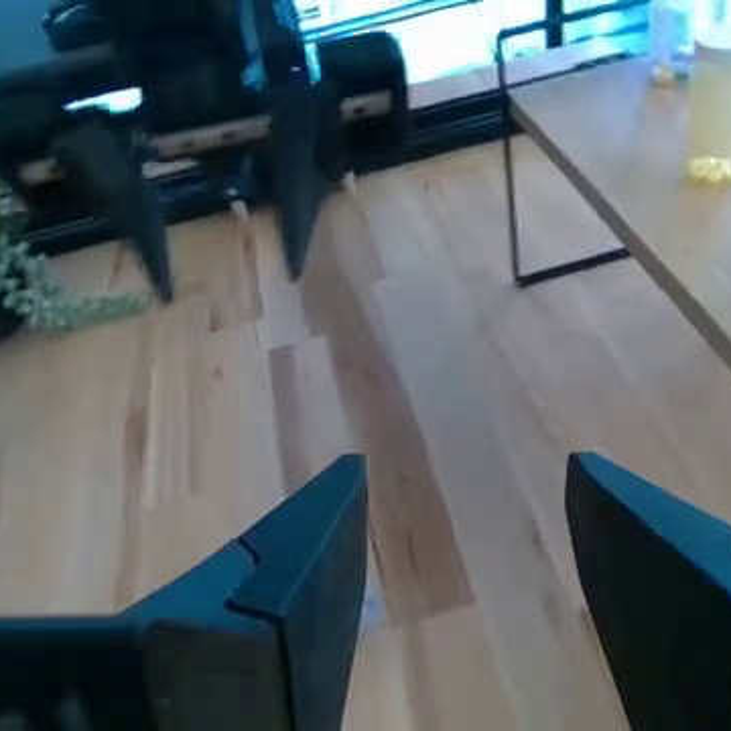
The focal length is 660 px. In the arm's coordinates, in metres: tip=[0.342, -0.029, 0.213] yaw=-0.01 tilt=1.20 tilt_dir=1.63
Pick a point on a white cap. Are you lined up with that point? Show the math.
White cap: pixel (729, 43)
Spot straight below the gripper: below the picture
Offset right in the picture ~ 0.108 m
Offset up in the picture ~ 0.199 m
Picture right, in the arm's axes = (cos(yaw), sin(yaw)) = (cos(-0.01), sin(-0.01)) = (1.000, -0.010)
Picture up, in the arm's axes = (-sin(yaw), cos(yaw)) = (0.010, 1.000)
Move = offset right * picture right + offset up * picture up = 0.108 * (1.000, -0.010) + 0.199 * (0.010, 1.000) = (0.110, 0.198) m
New position = tip + move = (0.342, -0.029) + (0.110, 0.198) = (0.452, 0.169) m
Length of the move = sqrt(0.110**2 + 0.198**2) = 0.227 m
Lined up (within 0.02 m)? 0.227 >= 0.02, so no
